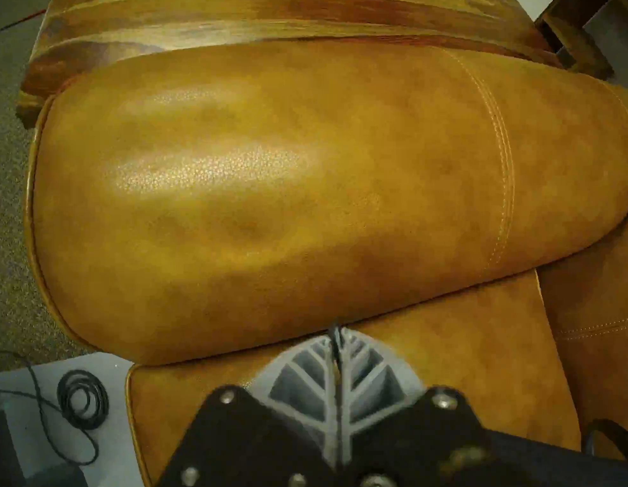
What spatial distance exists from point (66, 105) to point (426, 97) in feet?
0.84

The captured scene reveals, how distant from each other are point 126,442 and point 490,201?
783 millimetres

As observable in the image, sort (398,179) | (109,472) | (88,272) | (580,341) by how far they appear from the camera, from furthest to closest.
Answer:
(109,472) > (580,341) > (398,179) > (88,272)

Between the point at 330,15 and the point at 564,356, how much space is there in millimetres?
691

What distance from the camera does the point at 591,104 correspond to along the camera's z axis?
292 millimetres

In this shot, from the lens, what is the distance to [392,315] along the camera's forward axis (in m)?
0.33

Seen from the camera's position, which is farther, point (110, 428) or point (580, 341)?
point (110, 428)

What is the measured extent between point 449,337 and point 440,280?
0.334 ft

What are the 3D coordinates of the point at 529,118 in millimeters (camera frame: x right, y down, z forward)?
(194, -115, 251)

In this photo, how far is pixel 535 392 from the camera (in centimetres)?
32.8

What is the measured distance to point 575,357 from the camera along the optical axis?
1.212 ft

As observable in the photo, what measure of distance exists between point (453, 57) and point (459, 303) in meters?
0.26

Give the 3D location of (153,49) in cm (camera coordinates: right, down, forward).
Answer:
(-24.7, -29.5, 43.7)

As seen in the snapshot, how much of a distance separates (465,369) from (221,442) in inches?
13.16

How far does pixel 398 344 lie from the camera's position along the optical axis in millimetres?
317

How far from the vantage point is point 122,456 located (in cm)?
56.7

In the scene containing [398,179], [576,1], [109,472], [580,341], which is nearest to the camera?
[398,179]

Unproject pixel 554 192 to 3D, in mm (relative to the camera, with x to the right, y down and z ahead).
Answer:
(225, -50, 260)

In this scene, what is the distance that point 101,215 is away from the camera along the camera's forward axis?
16.9 cm

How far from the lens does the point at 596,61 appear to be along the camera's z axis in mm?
967

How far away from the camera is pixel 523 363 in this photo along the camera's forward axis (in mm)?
337

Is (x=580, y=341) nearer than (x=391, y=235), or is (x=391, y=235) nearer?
(x=391, y=235)

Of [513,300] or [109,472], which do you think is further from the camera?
[109,472]
